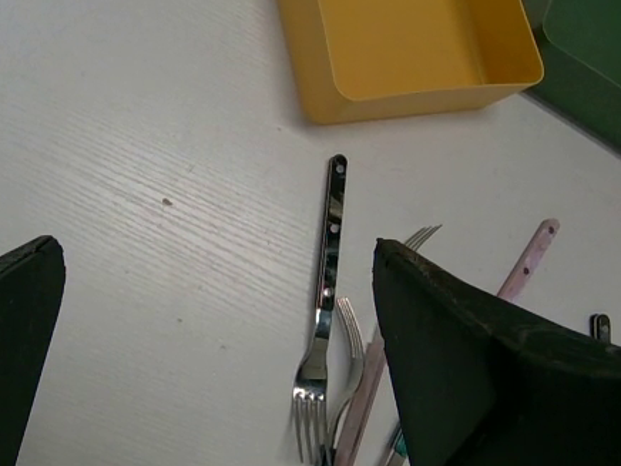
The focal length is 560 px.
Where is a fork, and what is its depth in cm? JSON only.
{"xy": [311, 378], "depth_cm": 38.0}
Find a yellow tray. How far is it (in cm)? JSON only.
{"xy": [403, 17], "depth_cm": 47.1}
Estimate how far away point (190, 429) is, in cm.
35.5
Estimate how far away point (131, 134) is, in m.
0.39
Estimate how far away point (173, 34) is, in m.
0.41
